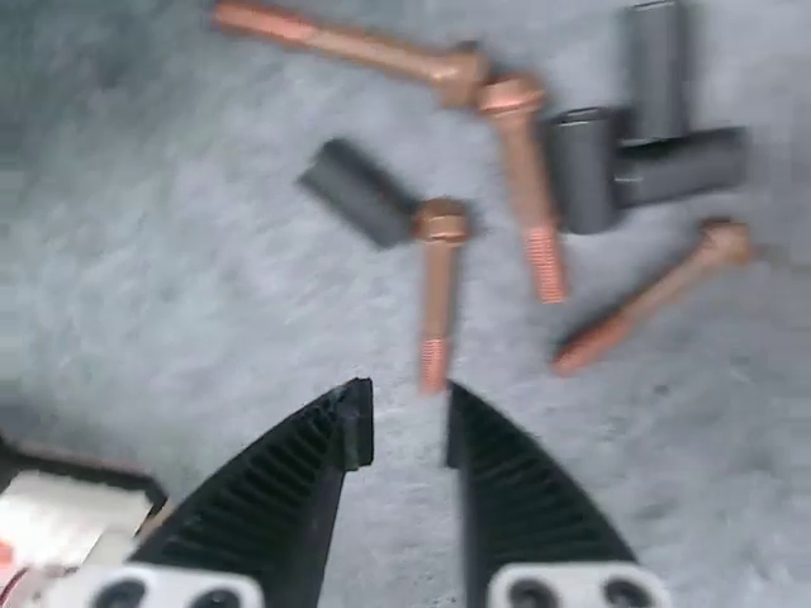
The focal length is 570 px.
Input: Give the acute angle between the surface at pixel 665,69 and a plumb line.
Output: 89°
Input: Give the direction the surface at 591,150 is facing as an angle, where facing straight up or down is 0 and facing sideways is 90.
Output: 3°
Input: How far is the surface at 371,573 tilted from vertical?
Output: 90°
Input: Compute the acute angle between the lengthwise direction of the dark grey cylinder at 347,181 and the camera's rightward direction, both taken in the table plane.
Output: 41°
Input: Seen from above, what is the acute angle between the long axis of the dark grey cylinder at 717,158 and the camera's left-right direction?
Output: 11°
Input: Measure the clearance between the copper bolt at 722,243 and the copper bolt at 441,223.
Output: 0.038 m
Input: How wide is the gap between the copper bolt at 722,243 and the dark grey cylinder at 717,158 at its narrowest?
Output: 0.012 m
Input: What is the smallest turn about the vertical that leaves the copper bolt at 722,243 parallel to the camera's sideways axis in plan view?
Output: 52°
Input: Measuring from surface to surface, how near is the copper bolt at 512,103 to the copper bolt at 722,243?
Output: 0.014 m
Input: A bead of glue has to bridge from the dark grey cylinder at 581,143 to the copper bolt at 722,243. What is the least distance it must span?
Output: 0.028 m
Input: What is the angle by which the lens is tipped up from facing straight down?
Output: 27°
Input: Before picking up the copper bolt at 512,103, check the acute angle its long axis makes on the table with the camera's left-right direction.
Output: 69°
